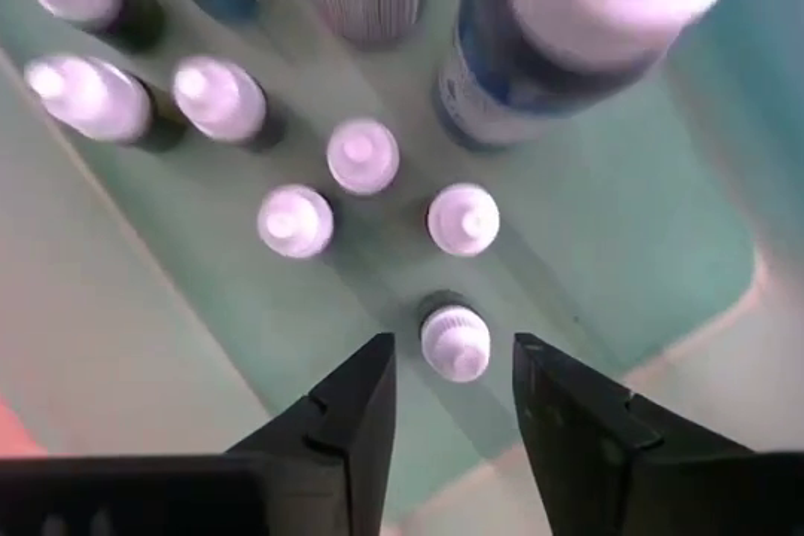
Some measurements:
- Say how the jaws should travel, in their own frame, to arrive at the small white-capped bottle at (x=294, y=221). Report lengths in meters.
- 0.038 m to the left, 0.027 m up, 0.014 m forward.
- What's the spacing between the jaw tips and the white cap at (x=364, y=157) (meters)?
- 0.052 m.
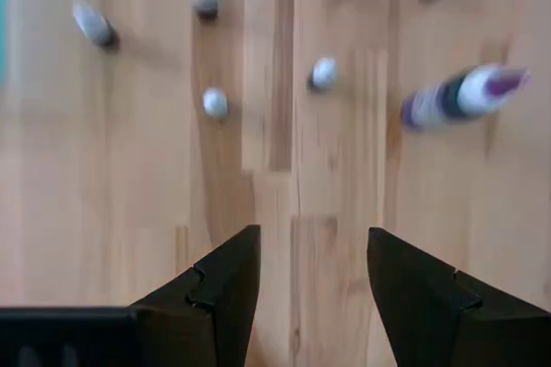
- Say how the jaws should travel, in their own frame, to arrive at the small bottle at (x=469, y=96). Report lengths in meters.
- 0.110 m to the right, 0.037 m up, 0.132 m forward.
